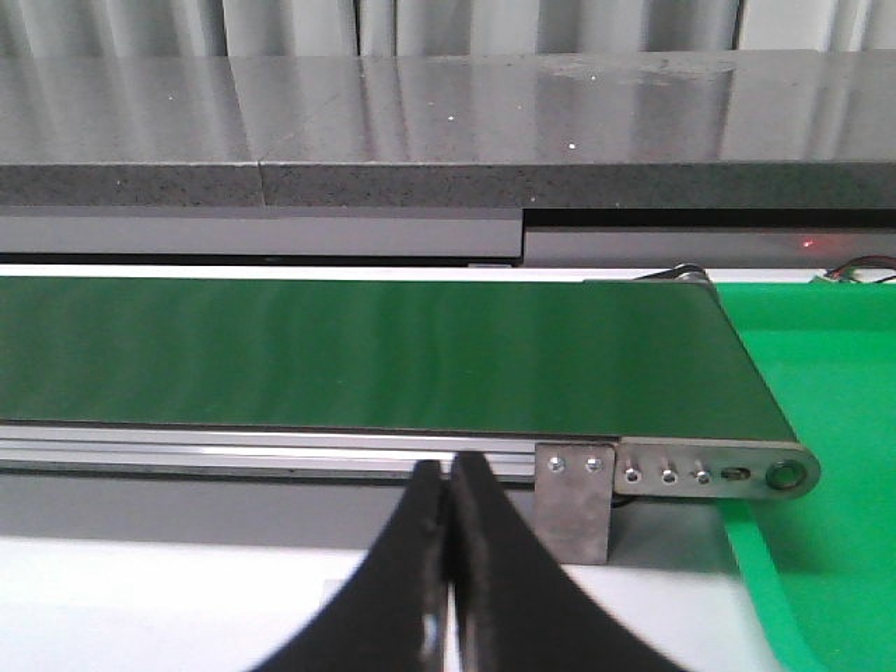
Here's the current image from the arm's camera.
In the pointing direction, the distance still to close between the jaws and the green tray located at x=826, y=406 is twenty-six centimetres.
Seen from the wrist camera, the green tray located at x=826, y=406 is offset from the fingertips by twenty-two centimetres to the right.
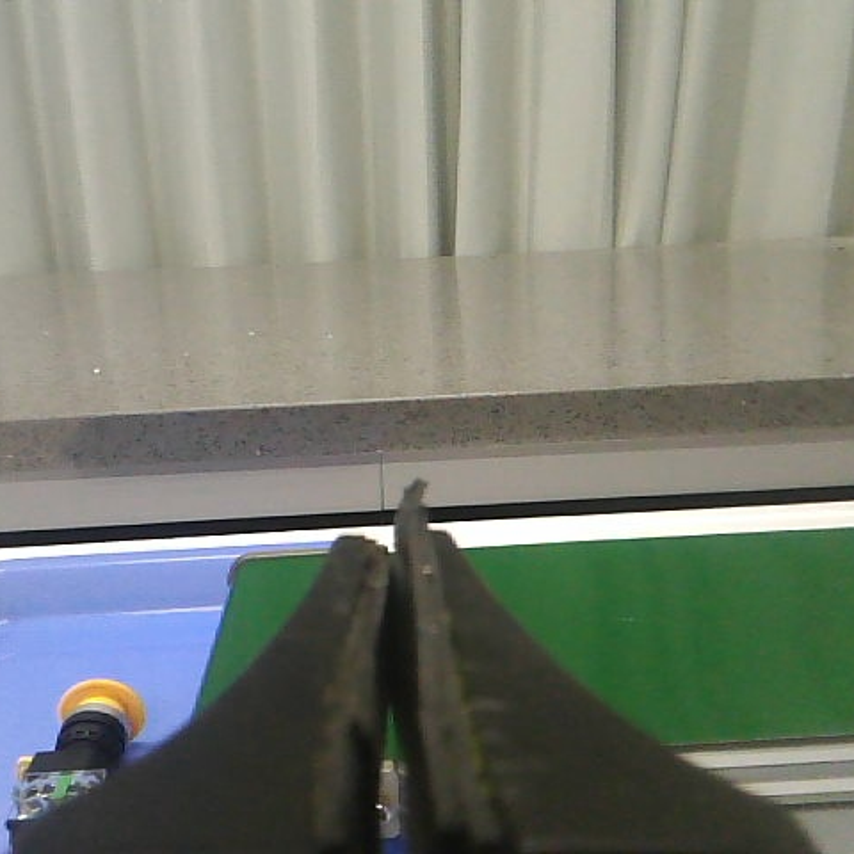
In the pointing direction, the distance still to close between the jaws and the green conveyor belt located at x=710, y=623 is twenty-two centimetres.
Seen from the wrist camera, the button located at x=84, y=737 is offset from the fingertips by thirteen centimetres to the left.
